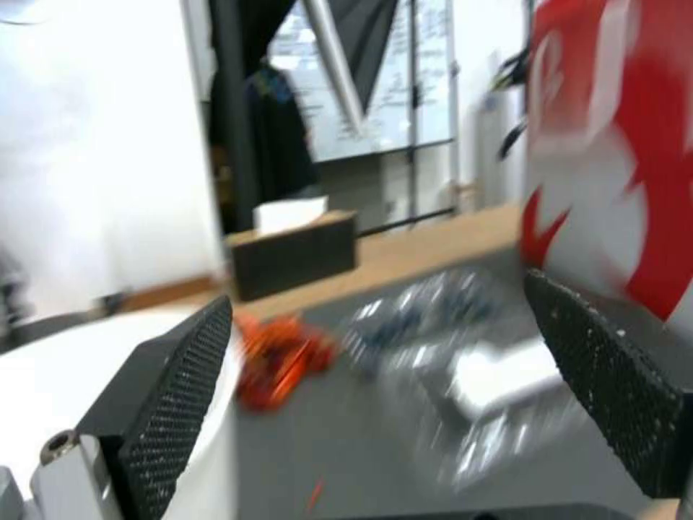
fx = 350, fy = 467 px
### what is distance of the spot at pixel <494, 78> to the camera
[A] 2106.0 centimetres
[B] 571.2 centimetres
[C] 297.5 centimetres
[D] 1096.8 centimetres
[C] 297.5 centimetres

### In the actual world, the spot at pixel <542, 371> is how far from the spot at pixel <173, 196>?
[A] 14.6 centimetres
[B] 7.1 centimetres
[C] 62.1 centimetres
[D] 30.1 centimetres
[C] 62.1 centimetres

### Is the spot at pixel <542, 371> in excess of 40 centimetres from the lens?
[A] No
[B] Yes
[A] No

